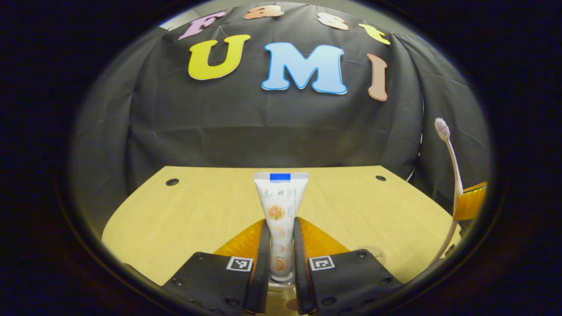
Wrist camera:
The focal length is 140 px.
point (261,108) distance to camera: 590 millimeters
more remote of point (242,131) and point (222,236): Point (242,131)
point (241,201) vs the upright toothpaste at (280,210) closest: The upright toothpaste at (280,210)
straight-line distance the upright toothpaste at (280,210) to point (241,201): 301 millimeters
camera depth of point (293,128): 631 millimeters
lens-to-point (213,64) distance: 455 millimeters
